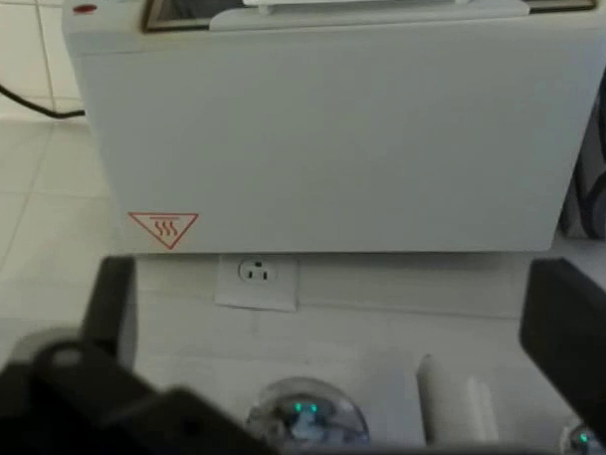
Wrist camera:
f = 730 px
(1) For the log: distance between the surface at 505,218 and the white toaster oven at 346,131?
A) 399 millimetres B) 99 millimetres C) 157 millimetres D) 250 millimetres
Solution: C) 157 millimetres
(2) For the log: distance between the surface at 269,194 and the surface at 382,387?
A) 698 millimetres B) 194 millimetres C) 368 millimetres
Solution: C) 368 millimetres
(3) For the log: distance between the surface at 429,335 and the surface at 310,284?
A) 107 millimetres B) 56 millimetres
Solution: A) 107 millimetres
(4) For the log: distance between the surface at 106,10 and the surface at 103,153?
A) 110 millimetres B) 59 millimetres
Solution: A) 110 millimetres
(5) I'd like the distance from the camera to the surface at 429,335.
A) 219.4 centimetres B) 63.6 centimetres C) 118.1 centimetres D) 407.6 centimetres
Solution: B) 63.6 centimetres
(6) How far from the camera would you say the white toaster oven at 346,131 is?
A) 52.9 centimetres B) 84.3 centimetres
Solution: A) 52.9 centimetres
